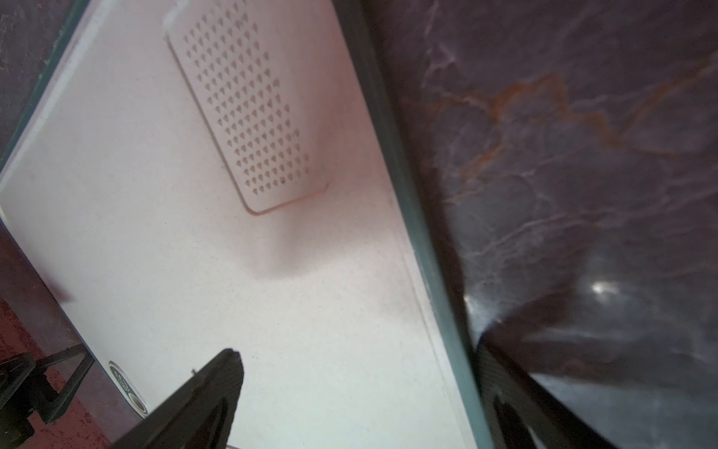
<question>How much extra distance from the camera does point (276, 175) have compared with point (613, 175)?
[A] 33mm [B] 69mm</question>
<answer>[A]</answer>
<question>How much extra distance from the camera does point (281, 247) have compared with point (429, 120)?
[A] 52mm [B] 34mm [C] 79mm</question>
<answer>[B]</answer>
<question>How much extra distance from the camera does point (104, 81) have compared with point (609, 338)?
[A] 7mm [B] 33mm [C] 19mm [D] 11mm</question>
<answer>[B]</answer>
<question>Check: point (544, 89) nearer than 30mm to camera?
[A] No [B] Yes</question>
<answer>[A]</answer>
